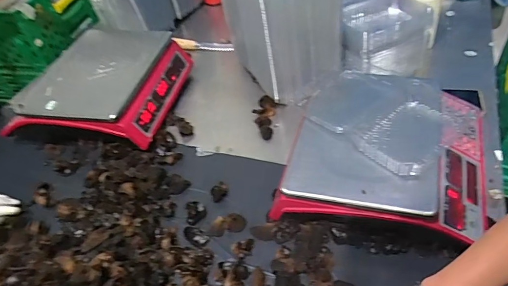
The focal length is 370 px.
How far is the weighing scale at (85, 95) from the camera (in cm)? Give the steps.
Edge pixels: (0, 134), (192, 60)
True span ≈ 47.0 cm
Span in pixels = √((192 - 0)² + (134 - 60)²) = 206 px
Distance = focal length · true span / span in pixels = 370 · 47.0 / 206 = 84.4 cm
